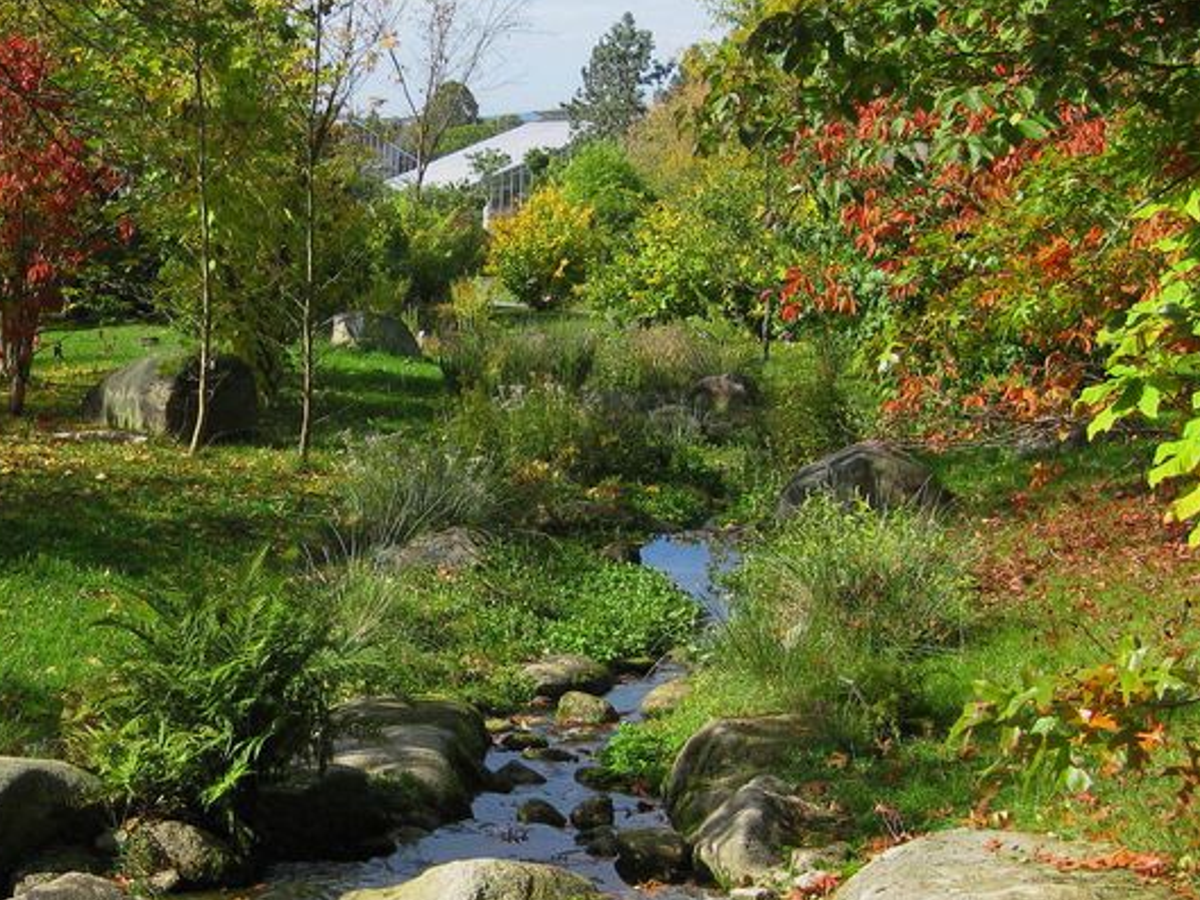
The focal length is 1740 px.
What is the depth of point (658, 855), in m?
8.55
